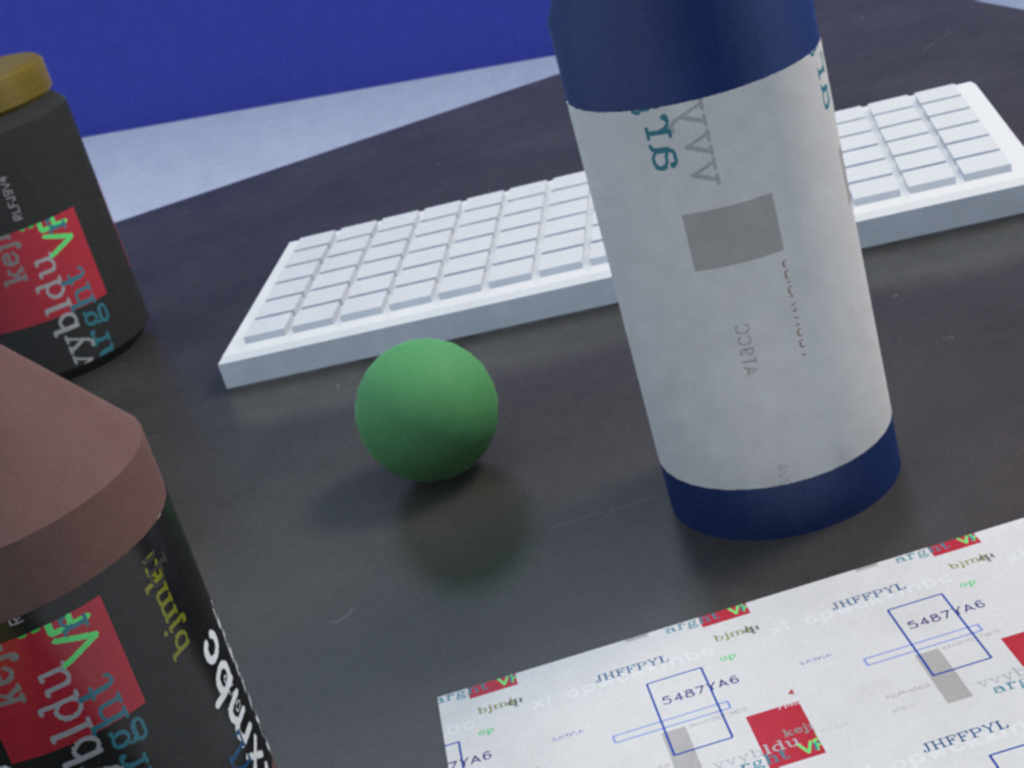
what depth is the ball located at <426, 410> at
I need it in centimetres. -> 45.9
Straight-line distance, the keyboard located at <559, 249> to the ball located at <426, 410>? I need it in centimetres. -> 15.5
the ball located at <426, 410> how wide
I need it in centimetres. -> 4.2
